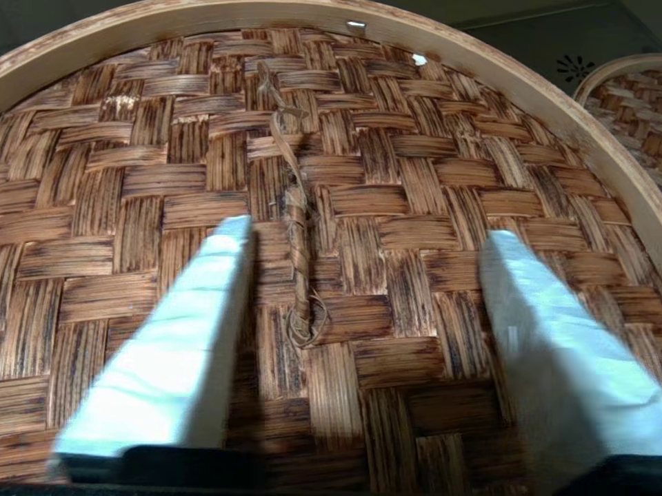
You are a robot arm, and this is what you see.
Operator: closest to cam between pixel [364, 410] and pixel [449, 171]?
Robot: pixel [364, 410]
Operator: depth of pixel [300, 306]
Robot: 12.2 cm
Operator: Say which is nearer to the lens: pixel [436, 455] or pixel [374, 229].
Robot: pixel [436, 455]
Operator: What is the depth value of pixel [389, 186]?
Robot: 14.6 cm
Operator: Range to pixel [437, 302]?
Robot: 12.9 cm
Operator: What's the straight distance from pixel [374, 229] over to pixel [449, 171]?
Robot: 3.7 cm
Operator: Give an estimate of the distance between pixel [436, 455] and pixel [364, 410].
Robot: 2.0 cm
